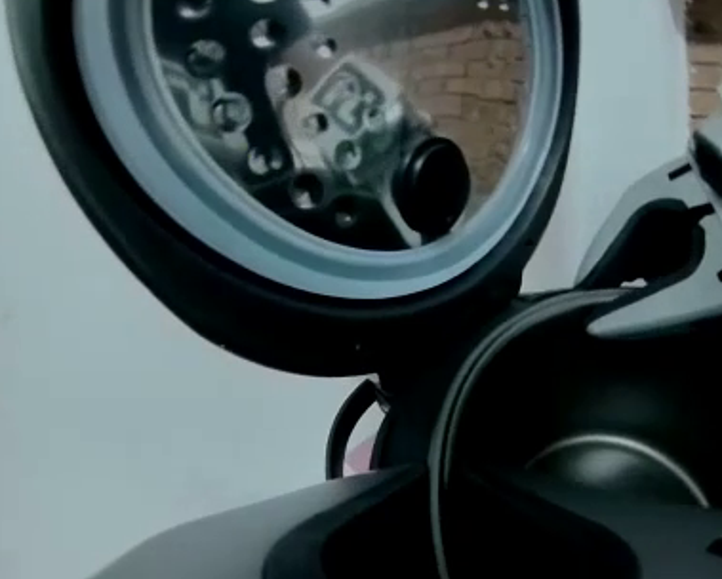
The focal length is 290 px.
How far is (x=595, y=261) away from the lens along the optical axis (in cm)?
14.2

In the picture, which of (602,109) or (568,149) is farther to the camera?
(602,109)

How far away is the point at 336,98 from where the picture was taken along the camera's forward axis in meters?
0.098

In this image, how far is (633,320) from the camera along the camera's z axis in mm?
109

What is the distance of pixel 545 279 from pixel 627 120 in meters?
0.334

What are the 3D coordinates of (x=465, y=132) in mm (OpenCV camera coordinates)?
(50, -84, 136)

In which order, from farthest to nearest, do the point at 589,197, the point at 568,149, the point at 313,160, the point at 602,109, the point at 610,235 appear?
the point at 589,197 > the point at 602,109 > the point at 568,149 > the point at 610,235 > the point at 313,160

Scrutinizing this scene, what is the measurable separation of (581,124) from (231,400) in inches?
26.45

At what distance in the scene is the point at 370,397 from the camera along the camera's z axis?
0.159m

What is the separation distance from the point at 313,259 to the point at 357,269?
0.020 metres

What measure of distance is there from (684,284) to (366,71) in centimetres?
17.2

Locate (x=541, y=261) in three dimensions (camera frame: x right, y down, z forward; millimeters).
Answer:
(310, -57, 436)

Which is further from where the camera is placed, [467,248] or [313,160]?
[467,248]

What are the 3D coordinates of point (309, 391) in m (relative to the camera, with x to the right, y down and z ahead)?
(-0.052, 0.096, 0.270)

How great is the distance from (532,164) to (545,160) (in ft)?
0.039

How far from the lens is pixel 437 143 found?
12.3 centimetres

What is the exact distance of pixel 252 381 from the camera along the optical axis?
0.792ft

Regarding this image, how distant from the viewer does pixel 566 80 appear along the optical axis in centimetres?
14.3

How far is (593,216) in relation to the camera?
451mm

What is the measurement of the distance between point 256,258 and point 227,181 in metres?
0.024

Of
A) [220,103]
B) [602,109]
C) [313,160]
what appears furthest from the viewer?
[602,109]

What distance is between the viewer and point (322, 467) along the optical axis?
0.983 feet

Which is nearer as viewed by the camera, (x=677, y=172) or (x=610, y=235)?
(x=677, y=172)
